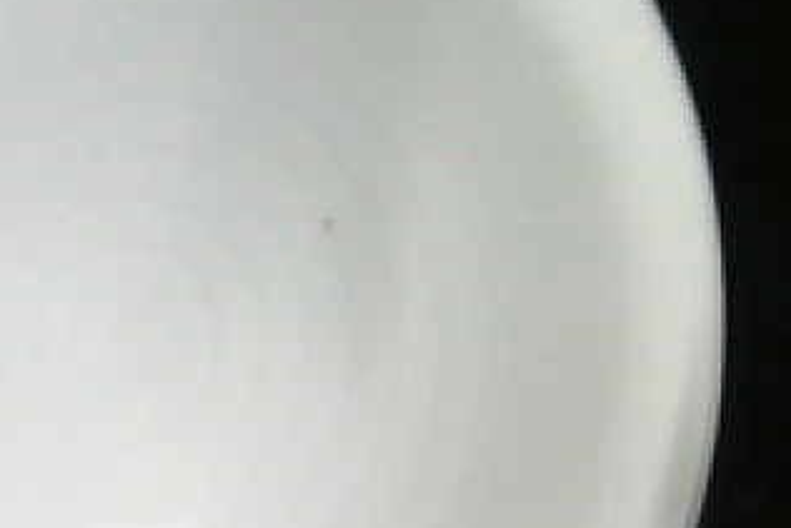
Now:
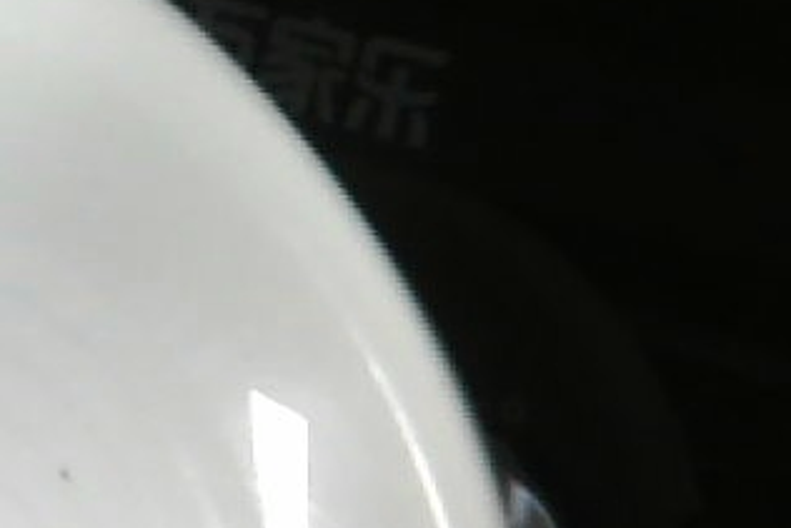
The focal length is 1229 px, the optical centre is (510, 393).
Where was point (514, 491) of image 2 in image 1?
out of view
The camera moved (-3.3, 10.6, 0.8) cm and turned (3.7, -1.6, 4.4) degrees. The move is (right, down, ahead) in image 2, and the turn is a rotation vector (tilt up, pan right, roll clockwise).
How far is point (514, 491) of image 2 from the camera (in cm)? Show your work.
Same point in image 1: out of view, so can't triangulate
Depth ≈ 16.8 cm
